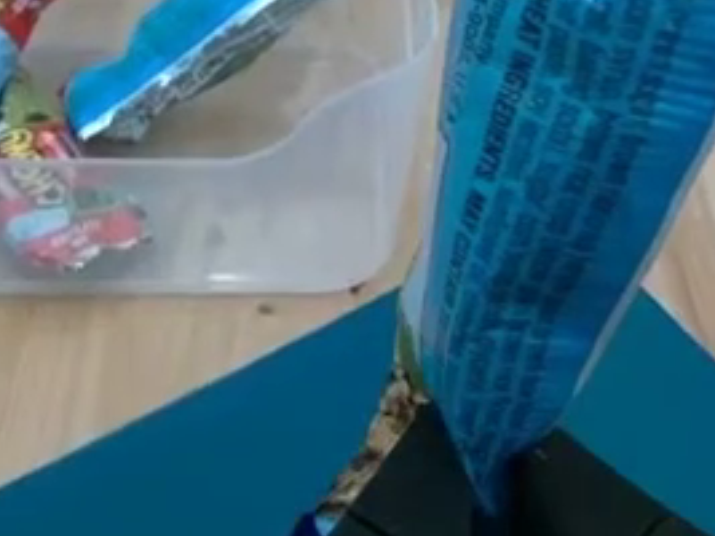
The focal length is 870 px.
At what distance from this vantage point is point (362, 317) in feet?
0.56

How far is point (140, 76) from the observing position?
0.929ft

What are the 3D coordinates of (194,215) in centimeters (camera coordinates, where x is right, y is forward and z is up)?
(-4.3, 23.4, 1.4)

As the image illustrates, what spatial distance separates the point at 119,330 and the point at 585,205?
0.662 feet

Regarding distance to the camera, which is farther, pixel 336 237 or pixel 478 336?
pixel 336 237

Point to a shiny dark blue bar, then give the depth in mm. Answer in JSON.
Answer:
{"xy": [595, 87], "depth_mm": 69}

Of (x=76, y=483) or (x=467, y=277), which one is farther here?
(x=76, y=483)

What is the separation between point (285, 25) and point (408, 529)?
0.24 metres

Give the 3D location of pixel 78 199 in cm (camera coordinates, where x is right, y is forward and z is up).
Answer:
(-7.2, 22.9, 1.8)

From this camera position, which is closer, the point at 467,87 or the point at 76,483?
the point at 467,87

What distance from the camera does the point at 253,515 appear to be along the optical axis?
17.2 cm

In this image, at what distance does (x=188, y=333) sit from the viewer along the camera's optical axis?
0.829ft

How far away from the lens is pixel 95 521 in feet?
0.51

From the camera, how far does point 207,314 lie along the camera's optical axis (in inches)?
10.12

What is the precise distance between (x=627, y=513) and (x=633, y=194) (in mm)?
27

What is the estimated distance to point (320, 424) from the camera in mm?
174

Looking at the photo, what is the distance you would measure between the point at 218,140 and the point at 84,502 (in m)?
0.18

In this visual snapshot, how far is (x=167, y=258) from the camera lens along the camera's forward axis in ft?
0.81
